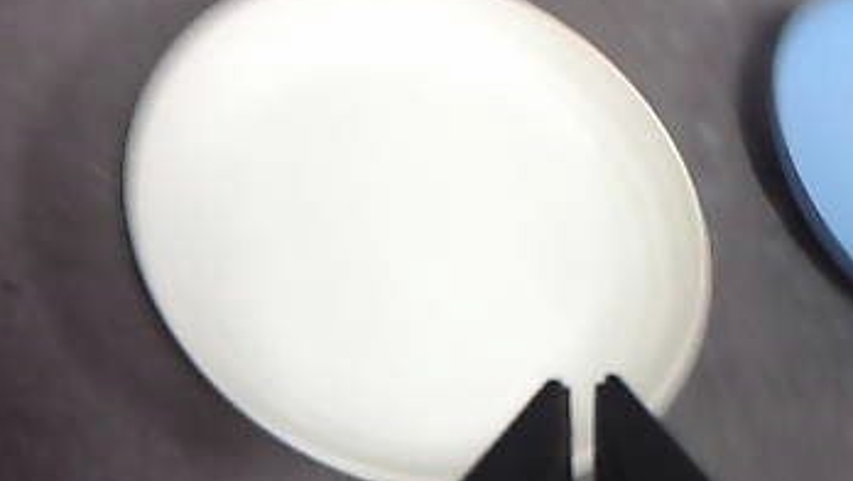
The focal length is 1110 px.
How far ahead of your fingertips is the white plate at (410, 209), counting only the way the gripper faces? Measure in cm.
About 25.8cm.
How far across, left or right, is the white plate at (410, 209) from the jaws? Measure in cm.
6.3cm left.
